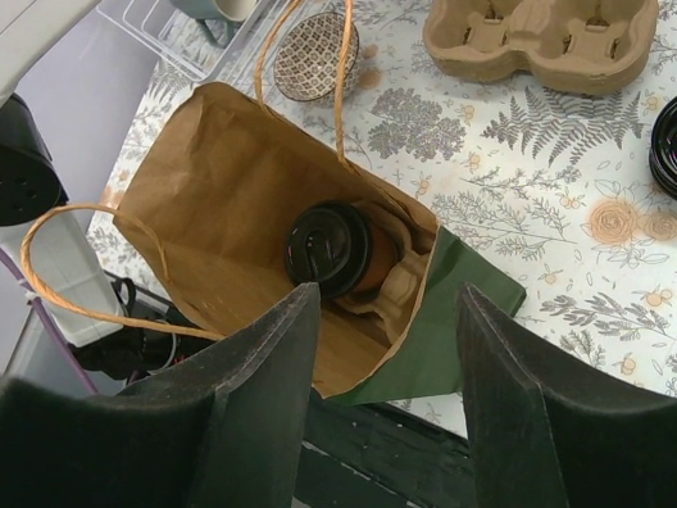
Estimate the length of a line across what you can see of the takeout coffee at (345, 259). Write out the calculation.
Physical size ≈ 9.5 cm
Edge pixels: (294, 225), (382, 283)
Size in pixels = sqrt((382 - 294)^2 + (283 - 225)^2) = 105 px
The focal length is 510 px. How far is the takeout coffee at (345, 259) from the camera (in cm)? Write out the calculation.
Depth = focal length * physical size / size in pixels = 510 * 9.5 / 105 = 46.1 cm
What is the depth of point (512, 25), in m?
0.48
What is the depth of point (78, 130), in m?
0.78
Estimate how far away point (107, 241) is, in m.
0.76
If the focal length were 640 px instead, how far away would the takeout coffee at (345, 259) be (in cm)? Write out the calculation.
Depth = focal length * physical size / size in pixels = 640 * 9.5 / 105 = 57.9 cm
